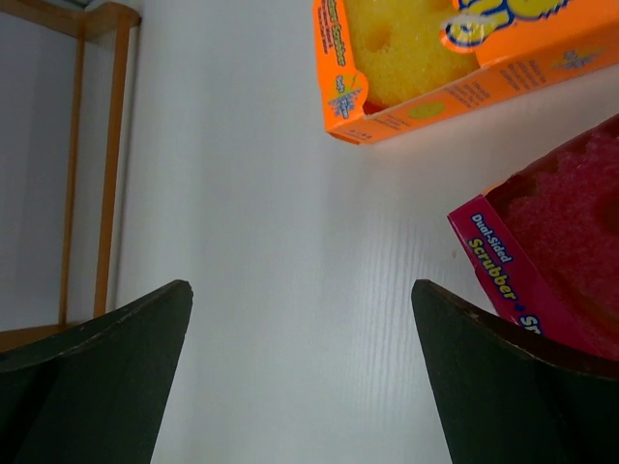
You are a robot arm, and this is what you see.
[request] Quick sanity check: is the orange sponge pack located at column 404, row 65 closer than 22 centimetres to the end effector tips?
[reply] yes
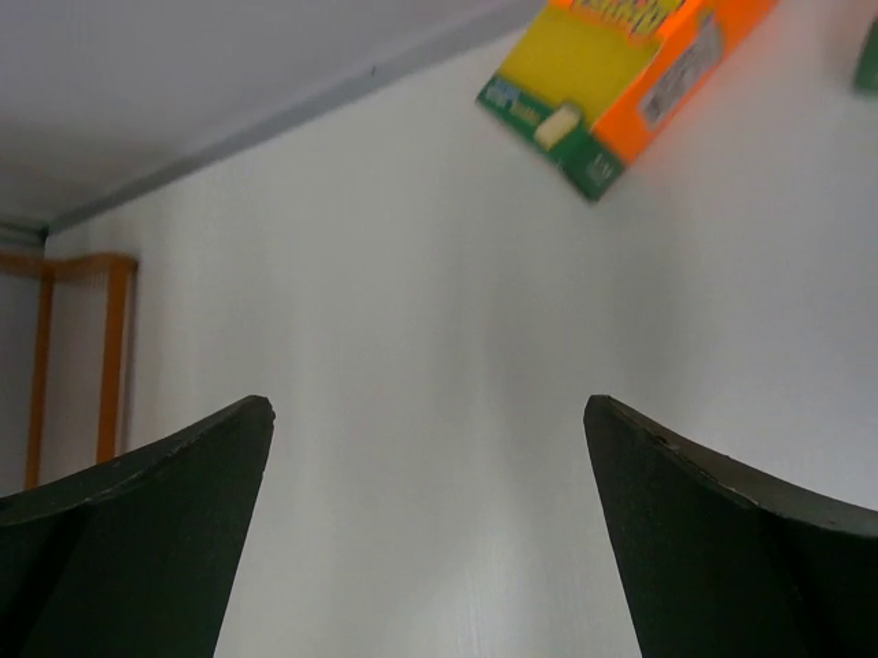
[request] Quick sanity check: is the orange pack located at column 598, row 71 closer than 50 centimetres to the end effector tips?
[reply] yes
